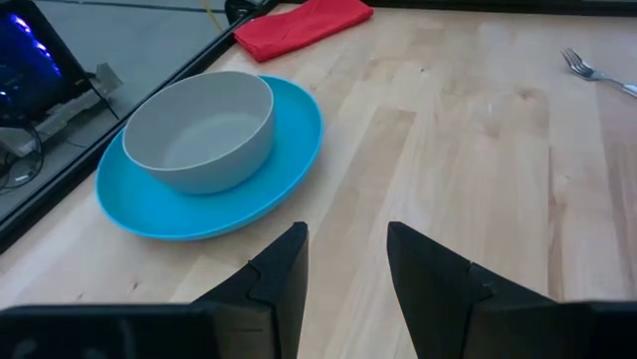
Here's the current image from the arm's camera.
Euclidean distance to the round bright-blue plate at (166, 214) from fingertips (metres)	0.280
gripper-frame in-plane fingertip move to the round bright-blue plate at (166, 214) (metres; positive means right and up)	(-0.170, -0.089)
